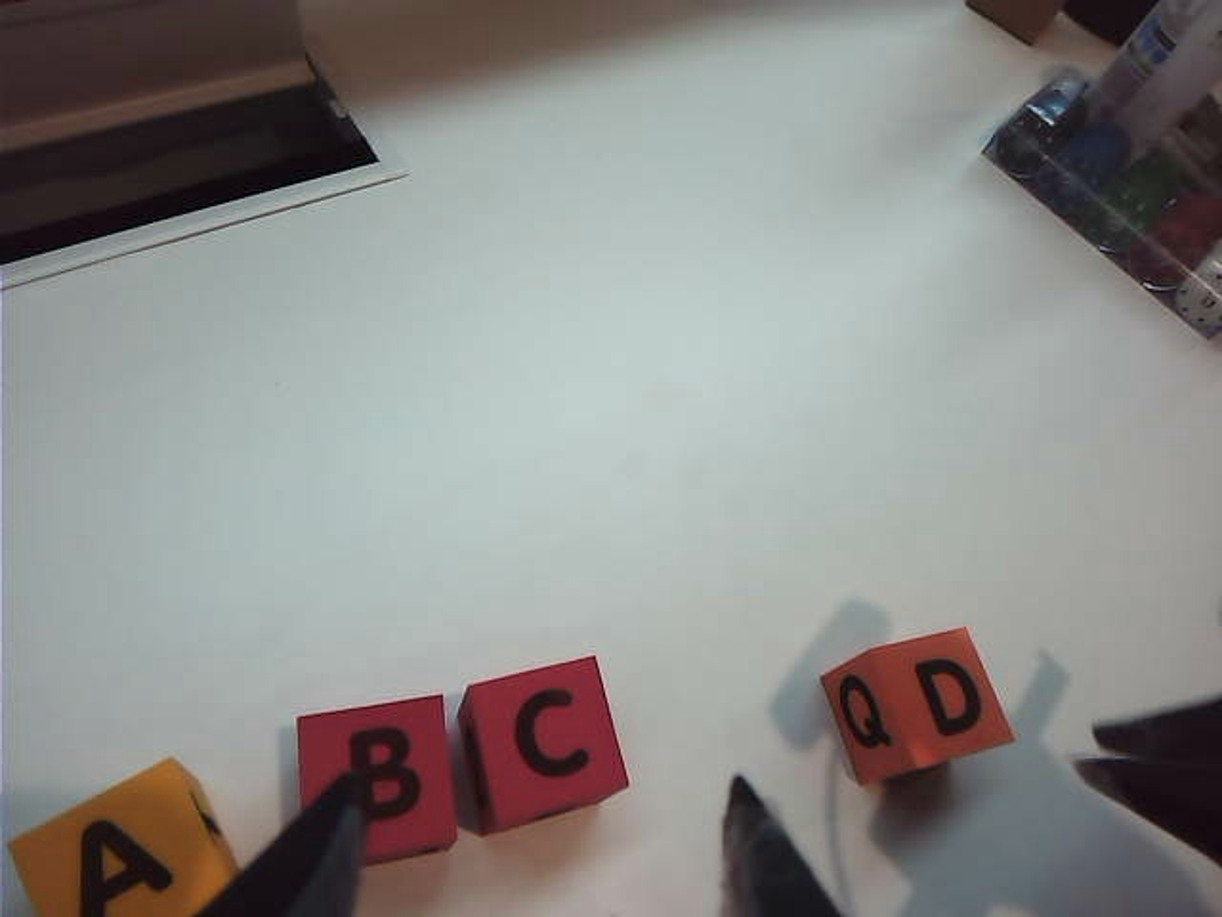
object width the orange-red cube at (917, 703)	7.1 centimetres
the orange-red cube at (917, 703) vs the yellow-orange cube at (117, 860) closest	the yellow-orange cube
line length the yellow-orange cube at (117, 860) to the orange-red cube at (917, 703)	29.7 centimetres
